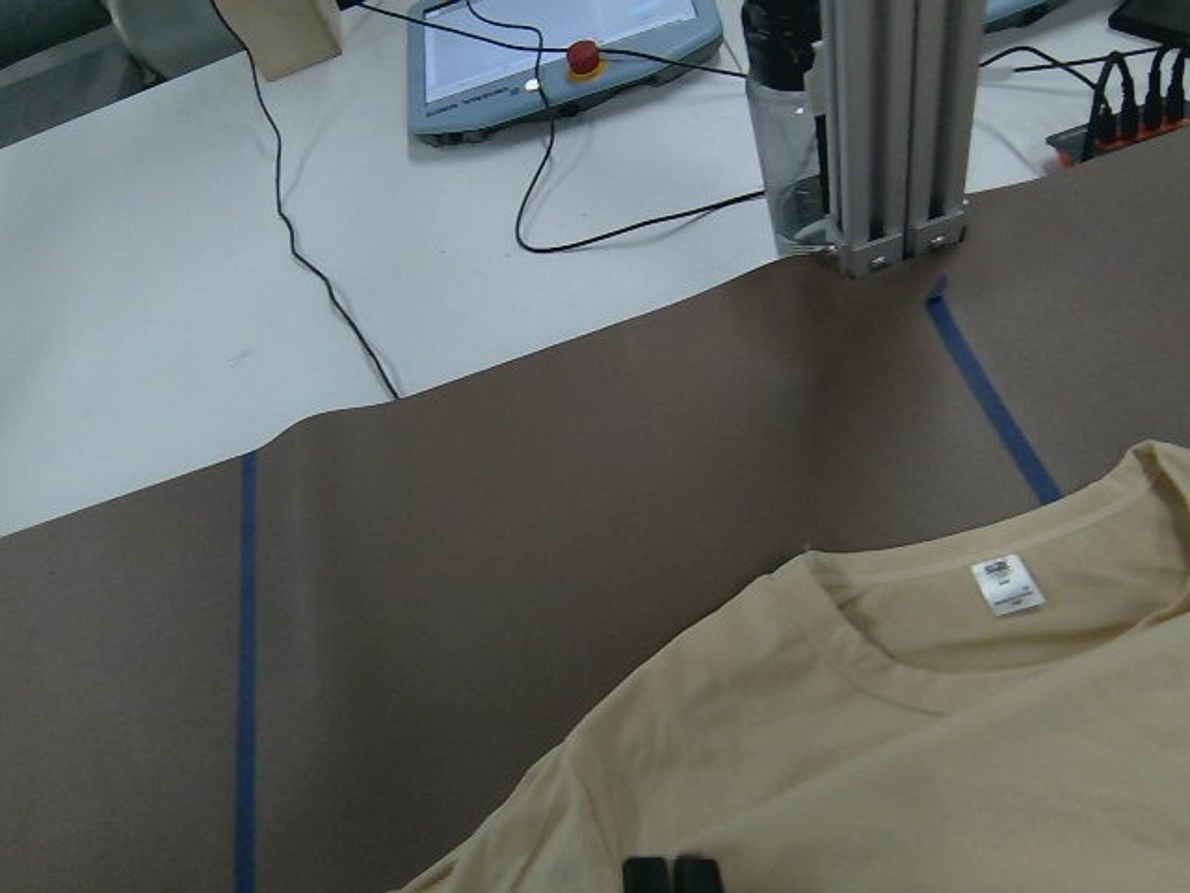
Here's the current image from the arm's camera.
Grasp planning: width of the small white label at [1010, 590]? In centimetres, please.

2.2

